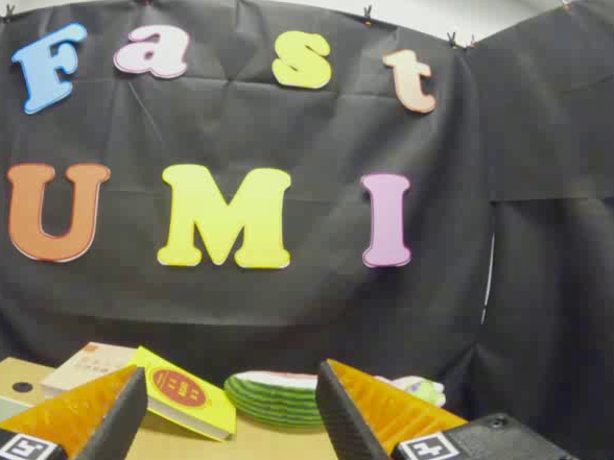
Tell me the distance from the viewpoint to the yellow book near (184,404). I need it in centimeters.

52.6 centimeters

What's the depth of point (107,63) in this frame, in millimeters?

726 millimeters

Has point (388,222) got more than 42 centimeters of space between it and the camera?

Yes

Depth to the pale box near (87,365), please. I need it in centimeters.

54.4 centimeters

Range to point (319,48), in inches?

35.2 inches

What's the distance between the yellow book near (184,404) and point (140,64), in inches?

38.6 inches

